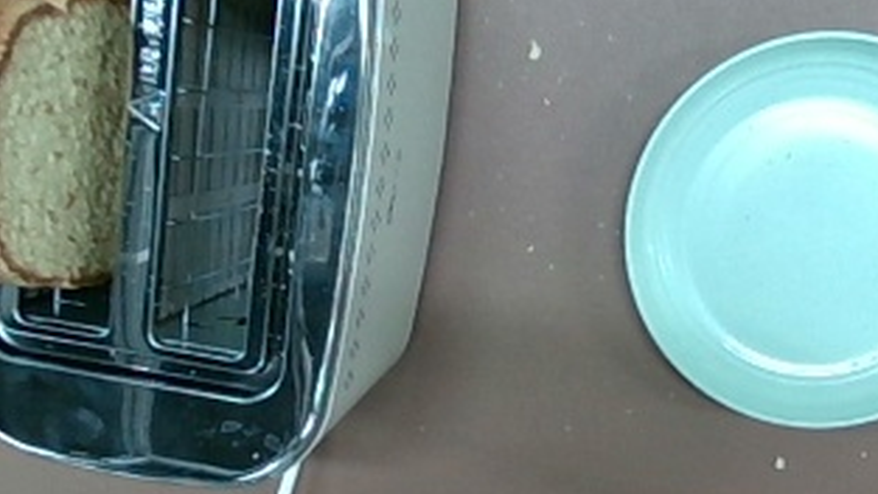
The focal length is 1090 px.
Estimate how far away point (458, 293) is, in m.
0.581
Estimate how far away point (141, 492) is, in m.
0.614
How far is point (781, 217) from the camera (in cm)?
55.9
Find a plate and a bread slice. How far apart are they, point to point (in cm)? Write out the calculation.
Plate: pixel (826, 195), depth ≈ 55.5 cm
Bread slice: pixel (35, 77), depth ≈ 35.9 cm
Offset in the image plane ≈ 30.5 cm
Depth offset = 55.5 − 35.9 = 19.6 cm
Distance = √(offset in the image plane² + depth offset²) = √(30.5² + 19.6²) = 36.3 cm
